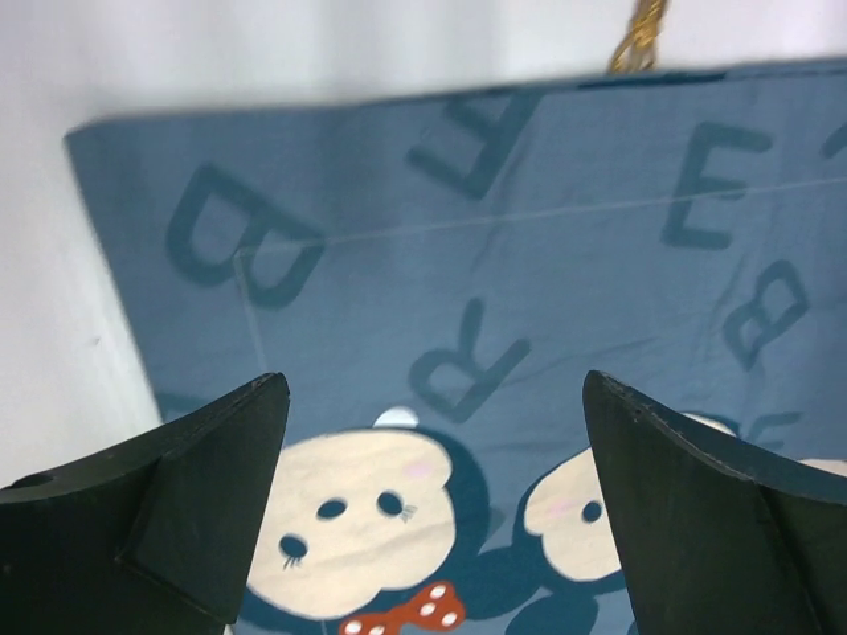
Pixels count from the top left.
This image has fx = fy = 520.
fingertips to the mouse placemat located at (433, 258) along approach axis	84 millimetres
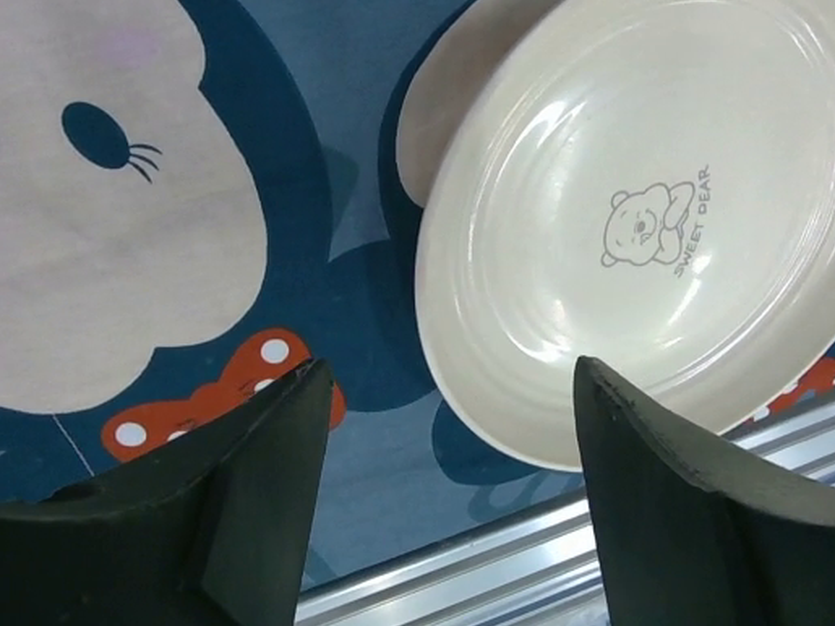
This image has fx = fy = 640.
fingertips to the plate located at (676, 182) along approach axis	99 millimetres
